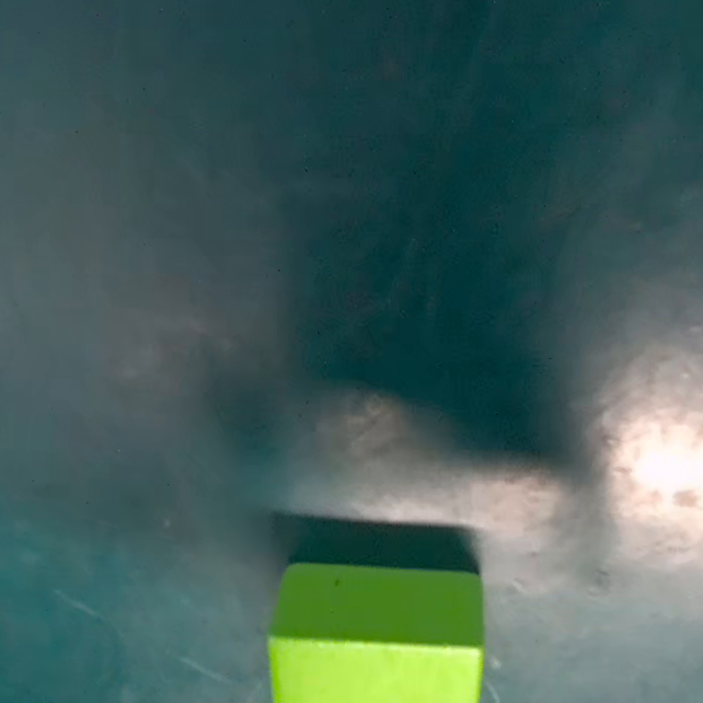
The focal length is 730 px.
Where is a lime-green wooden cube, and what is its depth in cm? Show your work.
Location: (375, 678)
Endpoints: (272, 675), (481, 686)
Apparent size = sqrt((481 - 272)^2 + (686 - 675)^2) = 209 px
Physical size: about 2.9 cm
Distance = focal length * physical size / apparent size = 730 * 2.9 / 209 = 10.1 cm
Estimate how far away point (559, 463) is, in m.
0.103
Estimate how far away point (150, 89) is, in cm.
8.2
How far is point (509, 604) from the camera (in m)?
0.115
